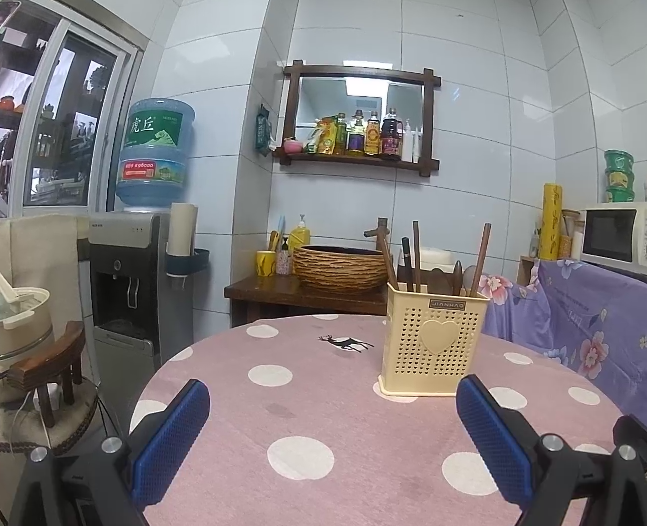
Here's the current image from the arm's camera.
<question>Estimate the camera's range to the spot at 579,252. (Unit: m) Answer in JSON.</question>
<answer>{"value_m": 0.957}</answer>
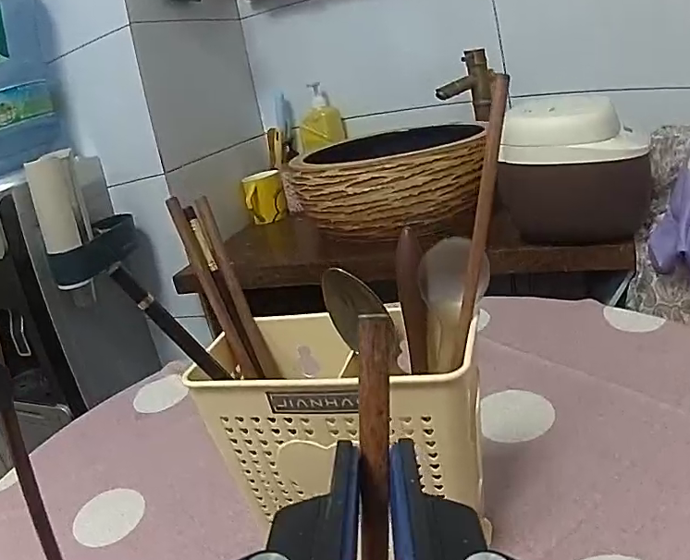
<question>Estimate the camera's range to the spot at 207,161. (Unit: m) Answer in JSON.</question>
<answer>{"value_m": 1.148}</answer>
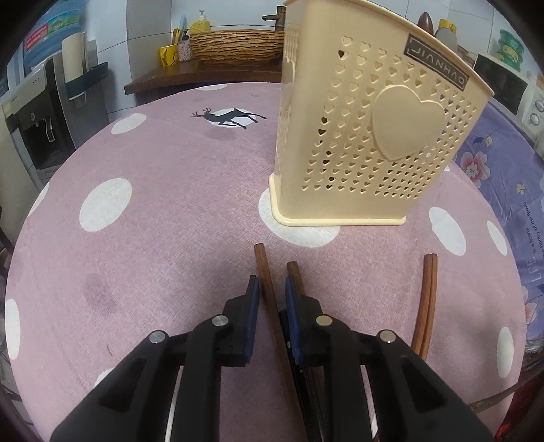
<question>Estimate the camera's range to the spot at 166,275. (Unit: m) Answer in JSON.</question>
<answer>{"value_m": 0.126}</answer>
